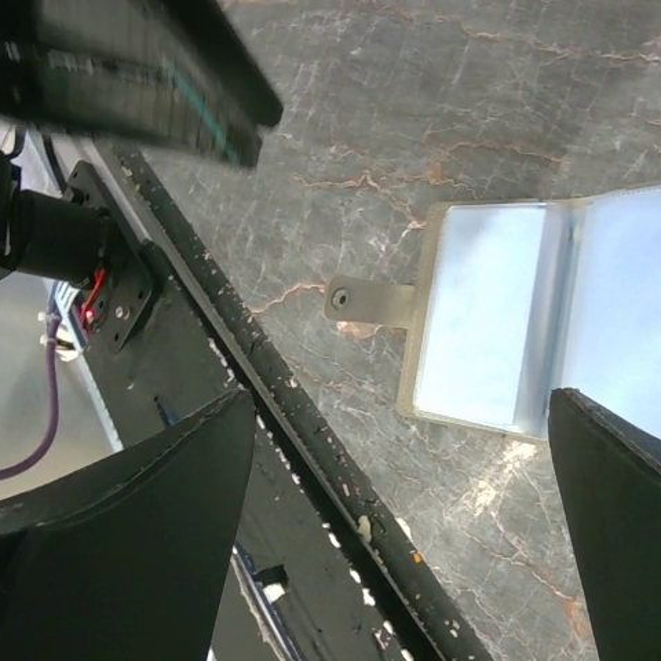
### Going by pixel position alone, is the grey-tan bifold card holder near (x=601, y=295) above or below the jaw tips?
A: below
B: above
B

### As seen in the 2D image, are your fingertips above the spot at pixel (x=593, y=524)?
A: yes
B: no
A

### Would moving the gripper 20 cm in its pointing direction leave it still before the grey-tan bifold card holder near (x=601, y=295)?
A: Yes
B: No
B

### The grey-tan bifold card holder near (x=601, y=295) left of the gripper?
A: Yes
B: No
B

